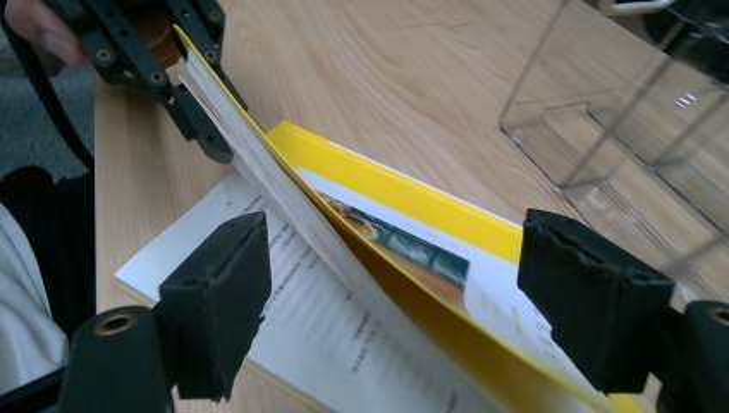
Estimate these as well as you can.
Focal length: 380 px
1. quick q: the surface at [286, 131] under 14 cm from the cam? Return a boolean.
False
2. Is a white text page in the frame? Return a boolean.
True
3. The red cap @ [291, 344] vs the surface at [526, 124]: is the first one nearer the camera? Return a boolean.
This photo doesn't show any red cap.
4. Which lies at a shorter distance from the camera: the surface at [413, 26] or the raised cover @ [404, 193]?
The raised cover @ [404, 193]
